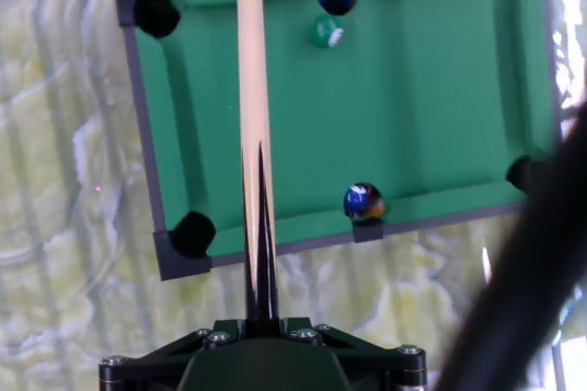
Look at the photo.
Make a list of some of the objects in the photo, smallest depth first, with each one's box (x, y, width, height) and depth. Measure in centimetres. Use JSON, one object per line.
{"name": "green billiard ball", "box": [310, 14, 34, 34], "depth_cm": 38.2}
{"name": "dark blue billiard ball", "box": [344, 184, 25, 37], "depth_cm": 42.0}

